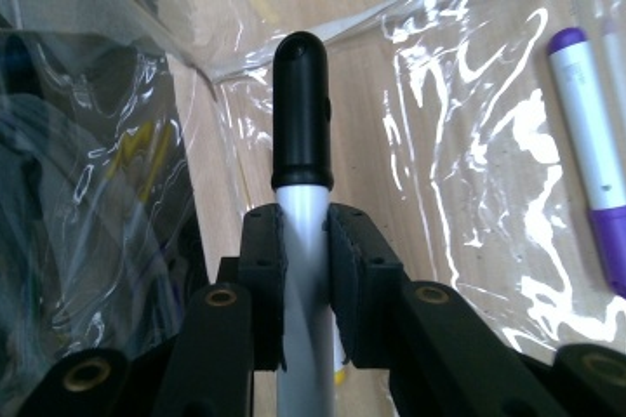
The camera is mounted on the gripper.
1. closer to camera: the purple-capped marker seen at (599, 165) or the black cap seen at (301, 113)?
The black cap
